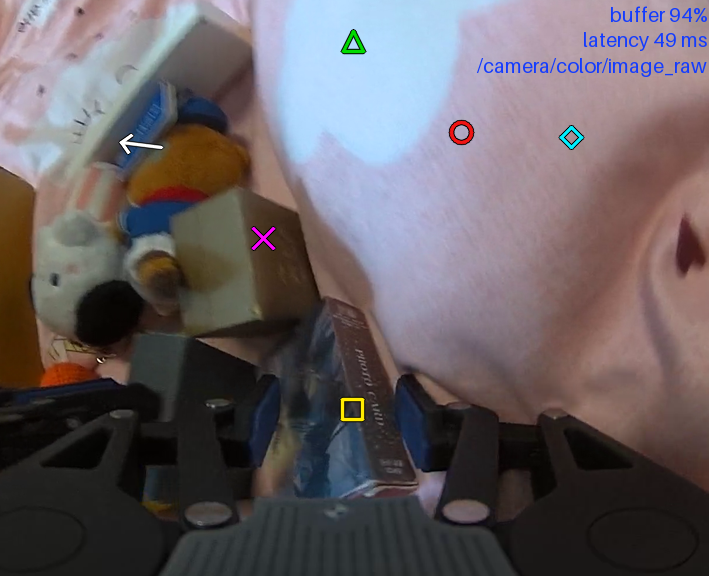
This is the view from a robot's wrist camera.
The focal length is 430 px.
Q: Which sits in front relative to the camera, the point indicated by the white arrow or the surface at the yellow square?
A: the surface at the yellow square
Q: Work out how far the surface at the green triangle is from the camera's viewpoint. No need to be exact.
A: about 14 cm
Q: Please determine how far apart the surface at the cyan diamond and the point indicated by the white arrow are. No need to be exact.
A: about 26 cm
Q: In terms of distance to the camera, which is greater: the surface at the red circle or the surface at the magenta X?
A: the surface at the magenta X
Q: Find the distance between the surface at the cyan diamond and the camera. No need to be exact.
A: about 8 cm
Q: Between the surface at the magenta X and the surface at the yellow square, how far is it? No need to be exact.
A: about 8 cm
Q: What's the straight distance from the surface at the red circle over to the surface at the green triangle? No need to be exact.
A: about 6 cm
